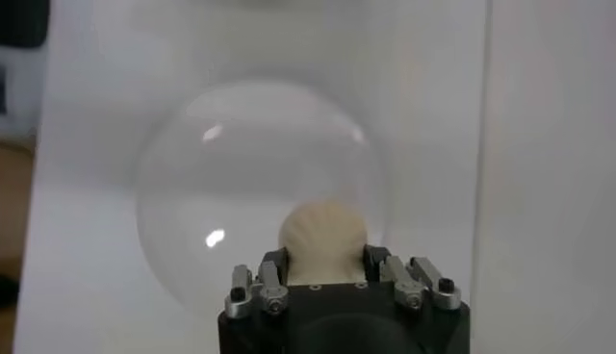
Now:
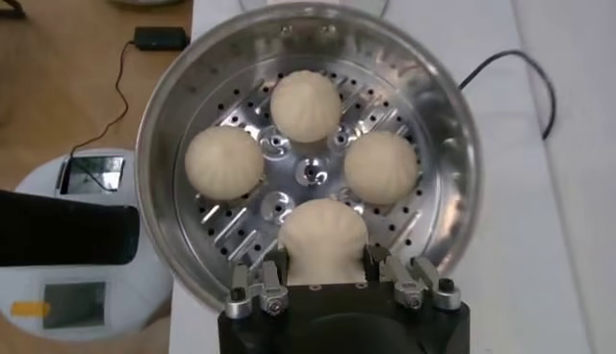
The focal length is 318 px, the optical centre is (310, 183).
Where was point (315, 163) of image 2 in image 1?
out of view
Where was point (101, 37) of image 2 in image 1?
out of view
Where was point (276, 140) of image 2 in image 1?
out of view
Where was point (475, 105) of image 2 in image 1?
out of view
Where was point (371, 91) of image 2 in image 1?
out of view
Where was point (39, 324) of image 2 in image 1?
out of view
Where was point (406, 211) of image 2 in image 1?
out of view
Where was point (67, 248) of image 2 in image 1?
out of view
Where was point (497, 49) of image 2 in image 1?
out of view
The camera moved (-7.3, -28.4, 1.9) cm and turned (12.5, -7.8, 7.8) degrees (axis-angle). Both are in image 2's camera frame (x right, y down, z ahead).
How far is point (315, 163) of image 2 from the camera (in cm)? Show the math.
Same point in image 1: out of view, so can't triangulate
Depth ~ 34.3 cm
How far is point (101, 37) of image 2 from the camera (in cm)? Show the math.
Same point in image 1: out of view, so can't triangulate
Depth ~ 135.3 cm
